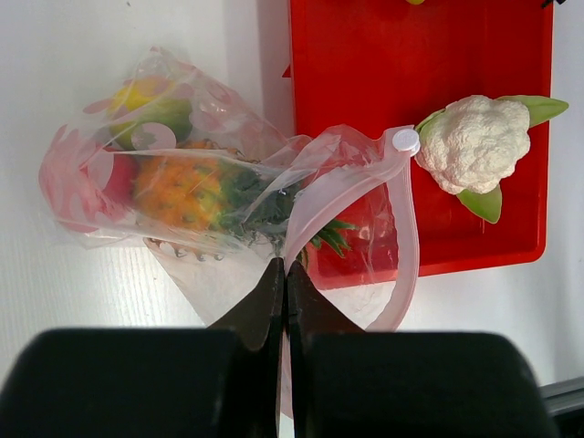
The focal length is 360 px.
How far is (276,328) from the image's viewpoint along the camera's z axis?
0.082 metres

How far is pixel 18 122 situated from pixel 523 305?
0.660 m

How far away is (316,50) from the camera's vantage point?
0.398 metres

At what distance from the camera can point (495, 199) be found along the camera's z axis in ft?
1.382

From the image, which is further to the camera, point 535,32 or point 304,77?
point 535,32

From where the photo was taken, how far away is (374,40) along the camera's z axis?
16.31 inches

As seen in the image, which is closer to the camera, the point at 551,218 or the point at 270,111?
the point at 270,111

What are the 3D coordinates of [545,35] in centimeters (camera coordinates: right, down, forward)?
(28.3, -21.0, 39.6)

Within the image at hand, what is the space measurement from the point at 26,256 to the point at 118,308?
10.0 centimetres

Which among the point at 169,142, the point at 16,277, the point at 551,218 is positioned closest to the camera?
the point at 169,142

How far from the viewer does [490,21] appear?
445mm

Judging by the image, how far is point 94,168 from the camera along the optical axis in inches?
11.94

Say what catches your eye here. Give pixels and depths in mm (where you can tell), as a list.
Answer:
- clear crinkly zip-top bag (82, 182)
- red tray (365, 73): 415 mm
- table (55, 292): 357 mm

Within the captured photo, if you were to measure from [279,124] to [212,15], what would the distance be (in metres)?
0.131

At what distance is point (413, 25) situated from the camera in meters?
0.425

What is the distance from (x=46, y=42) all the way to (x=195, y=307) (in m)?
0.298

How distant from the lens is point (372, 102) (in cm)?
42.1

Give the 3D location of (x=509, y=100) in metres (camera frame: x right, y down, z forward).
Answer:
(0.243, -0.136, 0.395)
